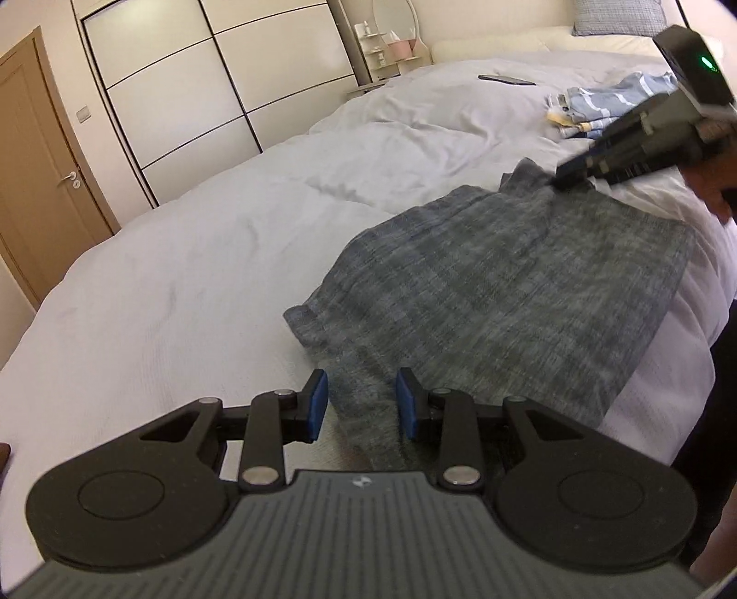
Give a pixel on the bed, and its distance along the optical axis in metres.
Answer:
[194,277], 0.411 metres

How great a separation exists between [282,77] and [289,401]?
2.385 m

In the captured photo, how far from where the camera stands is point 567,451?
0.200 feet

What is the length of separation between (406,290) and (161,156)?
7.171 feet

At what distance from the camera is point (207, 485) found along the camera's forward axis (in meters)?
0.054

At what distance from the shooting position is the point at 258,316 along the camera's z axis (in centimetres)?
27.8

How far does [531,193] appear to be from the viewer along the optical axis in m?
0.257

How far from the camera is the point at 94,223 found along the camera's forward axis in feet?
5.274

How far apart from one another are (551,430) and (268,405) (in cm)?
7.8

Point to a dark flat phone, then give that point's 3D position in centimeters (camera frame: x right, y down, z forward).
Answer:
(507, 81), at (34.6, -50.6, 64.1)

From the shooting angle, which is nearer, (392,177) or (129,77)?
(392,177)

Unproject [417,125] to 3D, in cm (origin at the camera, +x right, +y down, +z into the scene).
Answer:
(12.9, -38.6, 70.5)

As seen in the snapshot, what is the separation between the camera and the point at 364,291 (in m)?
0.193

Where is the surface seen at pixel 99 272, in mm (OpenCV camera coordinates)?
(-537, -48, 553)

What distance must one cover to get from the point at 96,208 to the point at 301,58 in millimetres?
1659

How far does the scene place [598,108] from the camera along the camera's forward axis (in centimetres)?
40.4

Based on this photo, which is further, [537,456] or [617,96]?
[617,96]

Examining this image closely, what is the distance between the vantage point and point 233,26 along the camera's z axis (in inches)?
62.47

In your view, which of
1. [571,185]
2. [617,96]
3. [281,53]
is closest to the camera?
[571,185]
